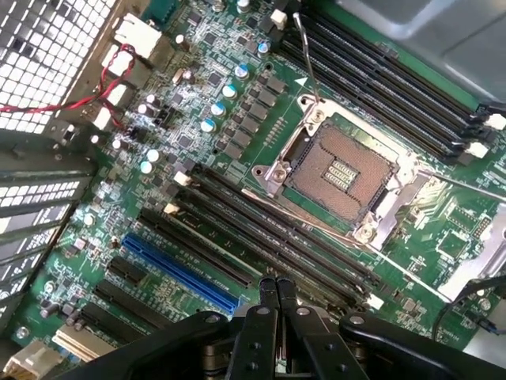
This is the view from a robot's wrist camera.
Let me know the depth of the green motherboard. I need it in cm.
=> 21.0 centimetres.
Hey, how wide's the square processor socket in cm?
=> 5.7 centimetres.
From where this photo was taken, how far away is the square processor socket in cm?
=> 20.8 centimetres.
